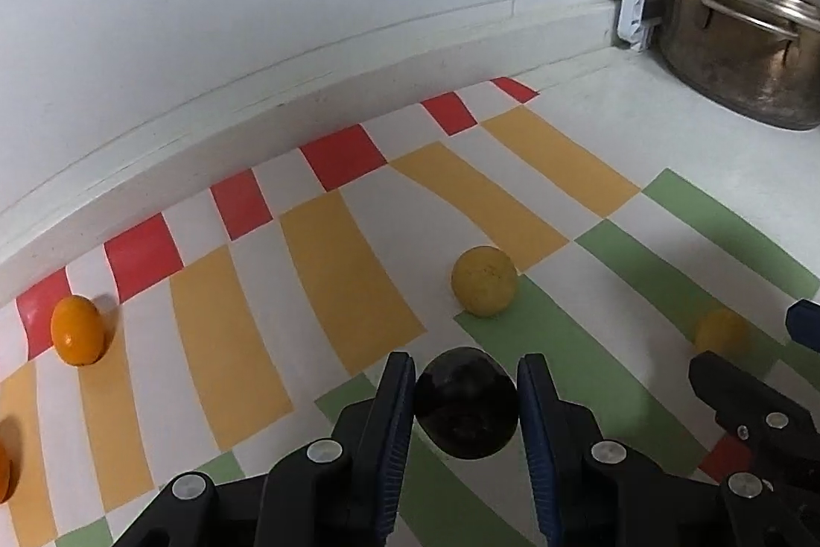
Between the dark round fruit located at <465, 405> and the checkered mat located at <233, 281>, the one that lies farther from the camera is the checkered mat.
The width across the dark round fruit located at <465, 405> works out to 2.9 centimetres.
